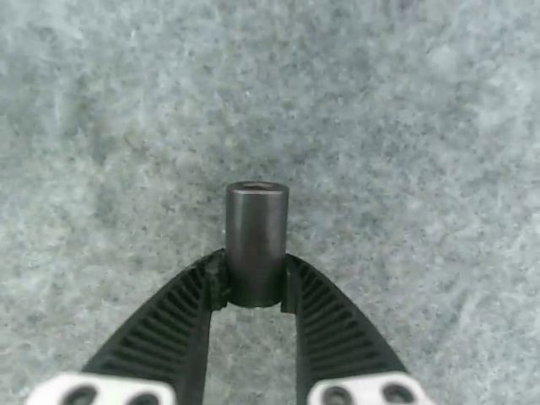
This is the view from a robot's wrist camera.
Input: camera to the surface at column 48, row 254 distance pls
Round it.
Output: Its depth is about 14 cm.
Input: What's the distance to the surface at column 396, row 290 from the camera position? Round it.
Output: I'd estimate 13 cm.
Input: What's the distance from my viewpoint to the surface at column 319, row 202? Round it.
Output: 13 cm, roughly.
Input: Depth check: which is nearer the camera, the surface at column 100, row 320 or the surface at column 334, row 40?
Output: The surface at column 334, row 40 is nearer the lens.
